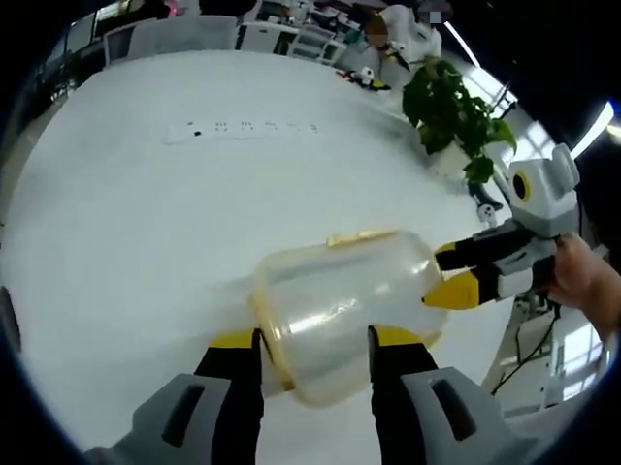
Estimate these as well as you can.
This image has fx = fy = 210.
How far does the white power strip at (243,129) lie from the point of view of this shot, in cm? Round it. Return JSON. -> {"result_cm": 28}
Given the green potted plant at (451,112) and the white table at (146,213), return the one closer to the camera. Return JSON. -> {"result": "white table"}
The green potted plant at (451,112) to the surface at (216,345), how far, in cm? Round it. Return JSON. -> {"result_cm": 56}
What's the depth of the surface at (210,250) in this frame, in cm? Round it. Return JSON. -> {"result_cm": 18}
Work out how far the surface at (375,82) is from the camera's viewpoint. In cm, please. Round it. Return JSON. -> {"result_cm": 65}
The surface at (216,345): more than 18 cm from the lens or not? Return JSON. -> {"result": false}
